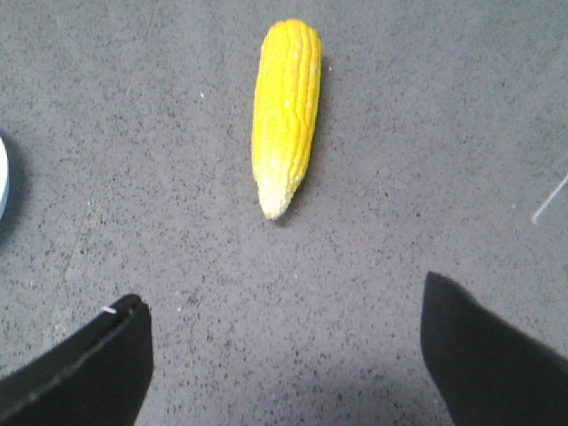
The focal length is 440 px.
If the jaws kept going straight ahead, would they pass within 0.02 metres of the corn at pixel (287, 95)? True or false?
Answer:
False.
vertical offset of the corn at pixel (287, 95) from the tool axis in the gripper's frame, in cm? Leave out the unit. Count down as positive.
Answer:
-3.2
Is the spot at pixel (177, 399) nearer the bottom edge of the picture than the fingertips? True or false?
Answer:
True.
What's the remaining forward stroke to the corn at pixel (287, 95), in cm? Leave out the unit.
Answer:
23.2
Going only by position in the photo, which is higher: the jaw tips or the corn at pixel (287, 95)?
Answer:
The corn at pixel (287, 95).
